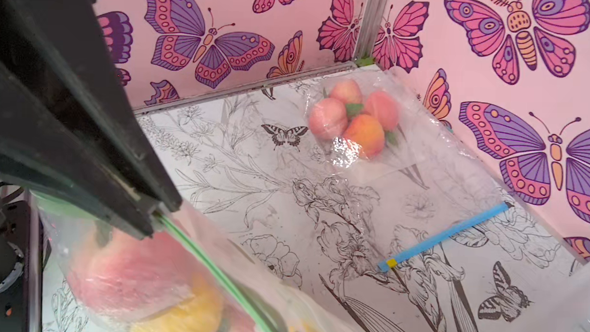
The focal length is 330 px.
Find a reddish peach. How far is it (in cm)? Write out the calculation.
Position in the image: (379, 102)
Edges: (368, 95), (398, 122)
Size in pixels = sqrt((398 - 368)^2 + (122 - 95)^2) = 40 px
Physical size: about 7.1 cm
Depth = focal length * physical size / size in pixels = 330 * 7.1 / 40 = 58.6 cm
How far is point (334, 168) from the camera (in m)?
0.57
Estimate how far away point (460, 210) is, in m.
0.53
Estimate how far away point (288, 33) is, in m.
0.73
